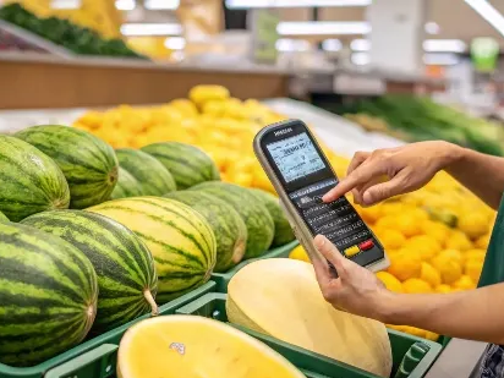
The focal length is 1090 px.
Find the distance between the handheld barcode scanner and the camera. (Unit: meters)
~1.36m
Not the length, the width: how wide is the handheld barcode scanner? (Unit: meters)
~0.08m
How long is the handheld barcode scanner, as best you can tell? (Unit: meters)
~0.22m
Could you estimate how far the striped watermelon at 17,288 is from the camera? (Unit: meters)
~1.19m
